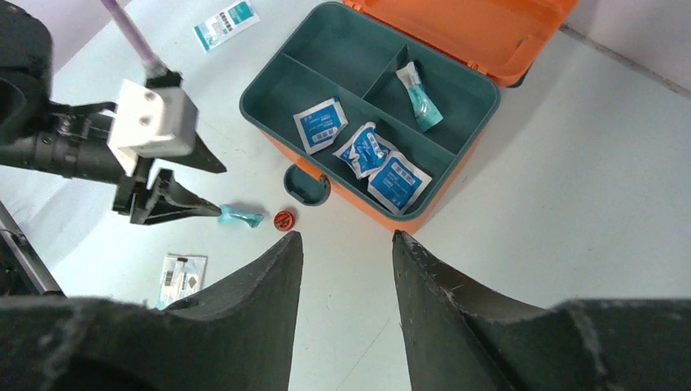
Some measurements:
### Within the frame, could more equal-width items be lined up side by side to the left of the medicine kit than to its right?
yes

### To move the medicine kit closer to the middle of the picture, which way would it have to go, left or right?
left

